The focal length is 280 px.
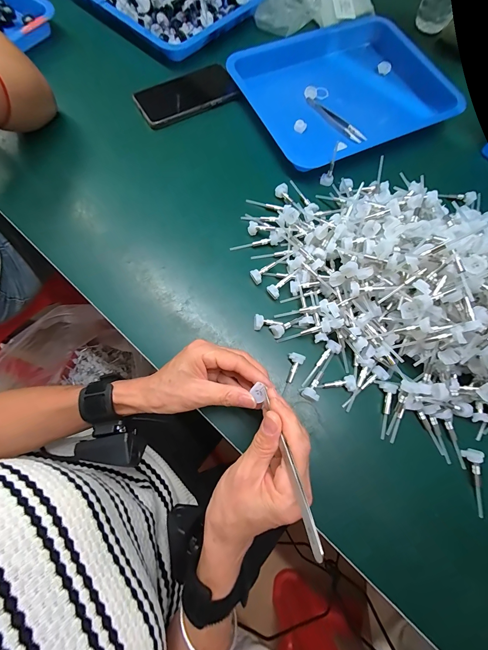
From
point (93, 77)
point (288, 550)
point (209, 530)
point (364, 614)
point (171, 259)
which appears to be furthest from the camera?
point (288, 550)

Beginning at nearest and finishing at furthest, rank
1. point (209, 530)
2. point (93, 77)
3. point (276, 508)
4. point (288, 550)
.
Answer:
point (276, 508), point (209, 530), point (93, 77), point (288, 550)

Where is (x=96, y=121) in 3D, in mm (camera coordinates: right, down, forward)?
(-230, -318, 437)

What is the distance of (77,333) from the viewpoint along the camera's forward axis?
2.346 ft

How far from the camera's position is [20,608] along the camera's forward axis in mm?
167

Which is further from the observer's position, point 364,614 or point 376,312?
point 364,614

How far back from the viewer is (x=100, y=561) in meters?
0.213

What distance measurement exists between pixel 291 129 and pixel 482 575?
62.4 cm

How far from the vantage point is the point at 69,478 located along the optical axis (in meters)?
0.243

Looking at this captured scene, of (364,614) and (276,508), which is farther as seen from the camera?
(364,614)

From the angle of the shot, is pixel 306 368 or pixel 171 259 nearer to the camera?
pixel 306 368

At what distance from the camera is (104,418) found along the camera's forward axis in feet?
0.943

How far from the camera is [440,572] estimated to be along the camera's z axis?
29.3 centimetres

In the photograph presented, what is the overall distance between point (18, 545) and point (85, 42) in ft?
2.350

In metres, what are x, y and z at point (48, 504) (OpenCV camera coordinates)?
(-0.149, 0.137, 0.214)

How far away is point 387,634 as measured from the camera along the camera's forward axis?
497 mm

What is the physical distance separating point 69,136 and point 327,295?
18.10 inches

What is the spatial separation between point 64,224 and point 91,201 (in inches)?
2.01

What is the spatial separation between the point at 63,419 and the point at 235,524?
0.207m

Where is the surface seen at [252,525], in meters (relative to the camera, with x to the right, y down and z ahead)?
(0.007, 0.155, 0.215)

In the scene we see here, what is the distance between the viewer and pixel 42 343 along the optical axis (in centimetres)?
62.4

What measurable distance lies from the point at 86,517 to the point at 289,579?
3.039ft

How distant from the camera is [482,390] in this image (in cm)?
30.3
